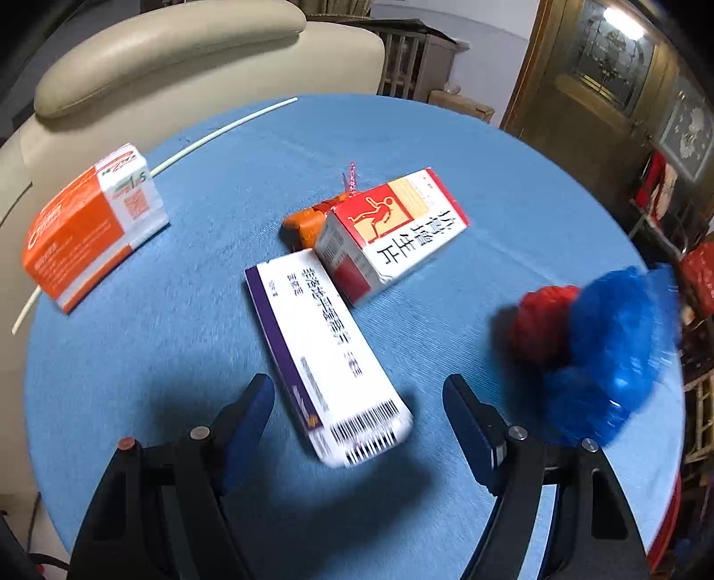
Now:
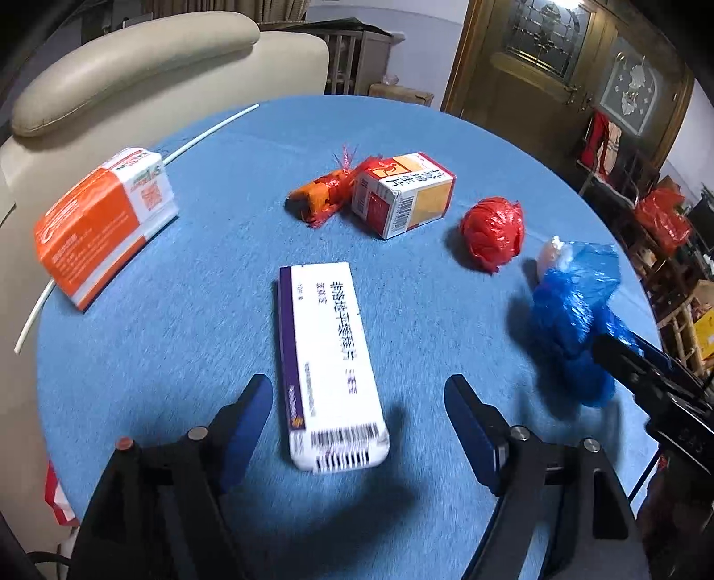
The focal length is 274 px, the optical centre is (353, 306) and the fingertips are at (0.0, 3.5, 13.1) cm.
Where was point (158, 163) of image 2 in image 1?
[143, 170]
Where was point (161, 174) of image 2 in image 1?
[147, 181]
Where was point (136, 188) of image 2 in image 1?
[118, 196]
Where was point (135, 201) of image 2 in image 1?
[118, 210]
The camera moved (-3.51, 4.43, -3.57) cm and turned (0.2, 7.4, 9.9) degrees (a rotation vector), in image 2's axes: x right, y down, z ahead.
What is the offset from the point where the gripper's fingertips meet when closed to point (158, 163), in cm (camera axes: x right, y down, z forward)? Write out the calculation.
In image 1: (143, 170)
Lens distortion: too large to triangulate
Depth ≈ 16.1 cm
Right of the camera ≈ -16.2 cm
Down from the camera ≈ -11.8 cm
From the fingertips = (right, down, depth) - fingertips = (-16.2, -11.8, 16.1) - (0.0, 3.5, 13.1) = (-16.2, -15.3, 3.0) cm
Would closing now pinch that exact spot? no
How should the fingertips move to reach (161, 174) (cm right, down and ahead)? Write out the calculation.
In image 1: (147, 181)
Lens distortion: too large to triangulate
Depth ≈ 16.9 cm
Right of the camera ≈ -16.2 cm
Down from the camera ≈ -11.1 cm
From the fingertips = (right, down, depth) - fingertips = (-16.2, -11.1, 16.9) - (0.0, 3.5, 13.1) = (-16.2, -14.6, 3.8) cm
Would closing now pinch that exact spot? no
